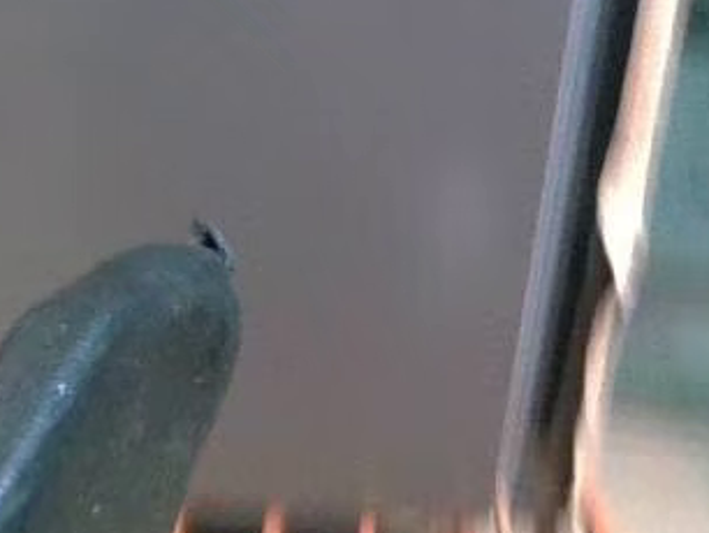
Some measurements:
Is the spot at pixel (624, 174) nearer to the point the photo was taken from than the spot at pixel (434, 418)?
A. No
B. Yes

B

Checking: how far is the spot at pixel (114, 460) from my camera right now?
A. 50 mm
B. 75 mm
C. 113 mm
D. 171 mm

B

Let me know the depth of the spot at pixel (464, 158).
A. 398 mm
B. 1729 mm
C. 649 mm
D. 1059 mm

A

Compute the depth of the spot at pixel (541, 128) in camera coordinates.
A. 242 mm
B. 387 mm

B

